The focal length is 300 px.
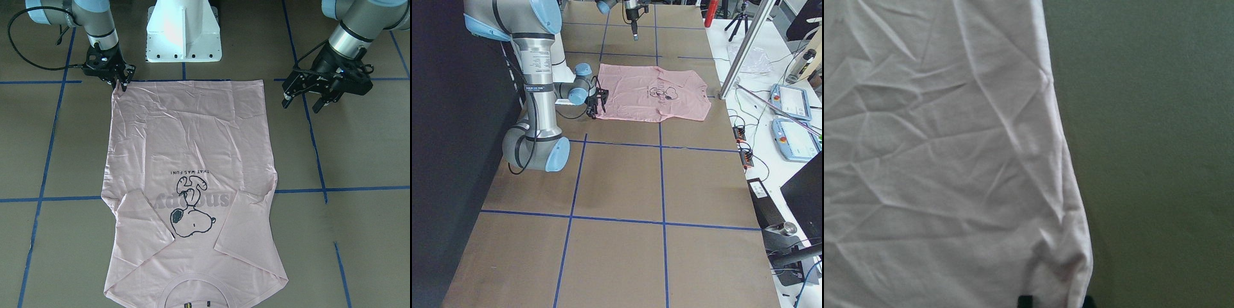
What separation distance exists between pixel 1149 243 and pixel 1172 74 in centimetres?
9.1

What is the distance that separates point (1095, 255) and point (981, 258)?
2.31 inches

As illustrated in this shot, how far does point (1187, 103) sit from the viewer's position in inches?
6.23

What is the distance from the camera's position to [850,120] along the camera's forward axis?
0.535 feet

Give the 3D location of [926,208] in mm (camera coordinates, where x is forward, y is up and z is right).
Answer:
(156, -29, -55)

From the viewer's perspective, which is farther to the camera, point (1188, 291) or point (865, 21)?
point (865, 21)

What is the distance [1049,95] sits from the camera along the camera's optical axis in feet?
0.529

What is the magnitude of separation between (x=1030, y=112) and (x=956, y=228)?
7.3cm

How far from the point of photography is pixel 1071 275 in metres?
0.150

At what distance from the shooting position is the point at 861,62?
0.167m

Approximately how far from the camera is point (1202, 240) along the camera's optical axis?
0.151m

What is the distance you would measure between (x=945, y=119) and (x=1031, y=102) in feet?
0.157

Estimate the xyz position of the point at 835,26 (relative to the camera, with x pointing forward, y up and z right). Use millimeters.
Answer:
(168, 72, -111)

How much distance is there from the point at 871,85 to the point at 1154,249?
176 millimetres

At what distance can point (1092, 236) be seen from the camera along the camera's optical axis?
15.2 cm

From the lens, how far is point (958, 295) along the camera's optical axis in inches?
5.96

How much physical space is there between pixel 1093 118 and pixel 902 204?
0.112 meters

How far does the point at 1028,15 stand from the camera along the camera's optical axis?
167mm

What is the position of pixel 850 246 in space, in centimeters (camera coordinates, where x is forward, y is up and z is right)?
(15.5, -4.9, -9.4)
